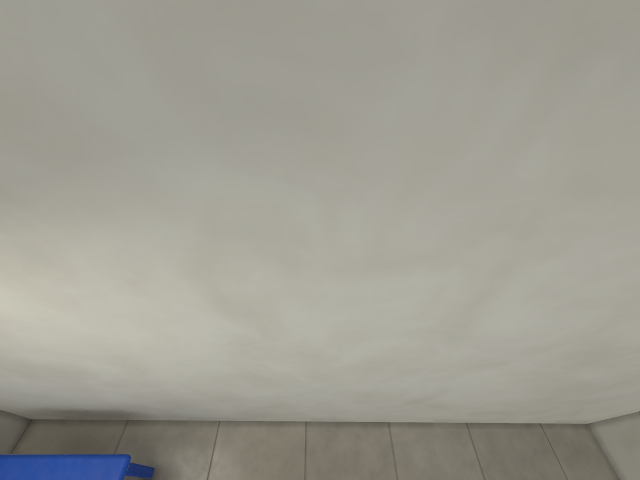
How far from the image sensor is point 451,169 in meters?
0.435

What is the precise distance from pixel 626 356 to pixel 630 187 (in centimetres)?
104.3

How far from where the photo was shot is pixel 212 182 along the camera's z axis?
1.468 ft

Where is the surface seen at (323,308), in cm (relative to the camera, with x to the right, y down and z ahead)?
(1.0, 19.4, 75.3)

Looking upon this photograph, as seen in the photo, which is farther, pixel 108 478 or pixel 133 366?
pixel 108 478

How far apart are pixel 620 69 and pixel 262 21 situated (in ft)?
1.458

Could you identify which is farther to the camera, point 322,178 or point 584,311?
point 584,311

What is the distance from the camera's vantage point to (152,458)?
1.671 m

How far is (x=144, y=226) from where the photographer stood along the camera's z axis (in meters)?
0.518

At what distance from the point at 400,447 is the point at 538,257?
1.876 meters

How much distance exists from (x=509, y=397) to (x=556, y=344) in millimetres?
753

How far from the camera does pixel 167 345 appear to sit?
36.35 inches

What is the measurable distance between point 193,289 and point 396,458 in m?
1.950

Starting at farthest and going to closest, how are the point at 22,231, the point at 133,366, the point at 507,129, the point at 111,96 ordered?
the point at 133,366
the point at 22,231
the point at 507,129
the point at 111,96

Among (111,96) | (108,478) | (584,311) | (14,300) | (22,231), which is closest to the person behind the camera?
(111,96)

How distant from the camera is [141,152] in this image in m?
0.407

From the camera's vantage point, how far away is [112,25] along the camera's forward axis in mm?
298

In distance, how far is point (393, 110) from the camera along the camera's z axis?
14.45 inches

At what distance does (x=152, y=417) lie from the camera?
174.3cm

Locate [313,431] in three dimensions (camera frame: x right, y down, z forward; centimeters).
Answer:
(-4.5, 133.6, 185.6)

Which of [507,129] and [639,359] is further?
[639,359]

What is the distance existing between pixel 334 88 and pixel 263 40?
0.323 feet

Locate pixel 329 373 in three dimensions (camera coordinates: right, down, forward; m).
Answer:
(0.041, 0.579, 1.154)
